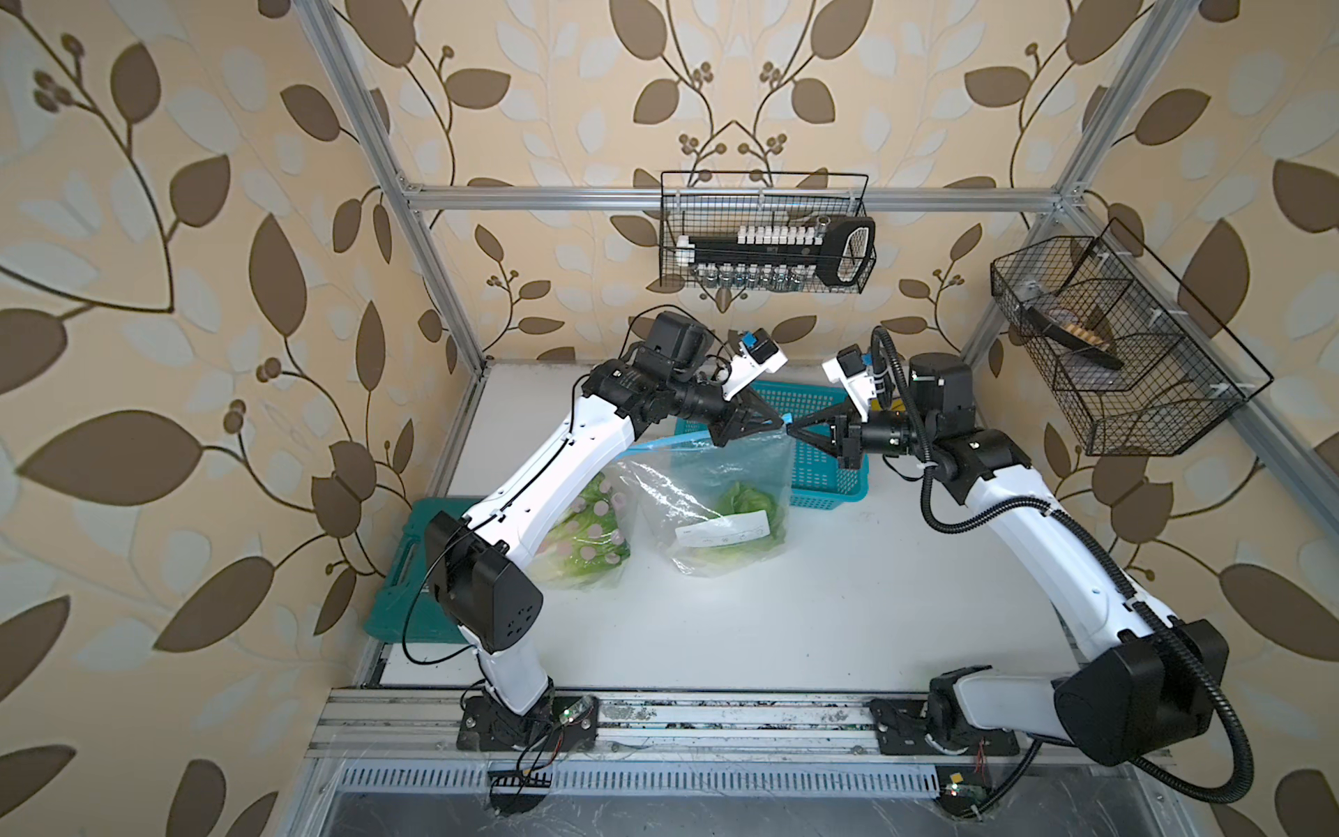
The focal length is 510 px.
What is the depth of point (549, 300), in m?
1.130
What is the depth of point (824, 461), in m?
0.697
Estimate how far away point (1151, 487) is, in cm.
77.4
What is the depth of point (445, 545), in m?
0.450
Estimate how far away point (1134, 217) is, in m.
0.794
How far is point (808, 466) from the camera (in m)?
1.041
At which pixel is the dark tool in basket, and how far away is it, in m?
(1098, 354), 0.761 m
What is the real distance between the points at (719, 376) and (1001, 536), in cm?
36.7
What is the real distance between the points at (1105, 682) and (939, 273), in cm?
86.0
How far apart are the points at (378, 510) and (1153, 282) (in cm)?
129.3
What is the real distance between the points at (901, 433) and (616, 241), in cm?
66.9
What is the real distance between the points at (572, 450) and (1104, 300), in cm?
85.1
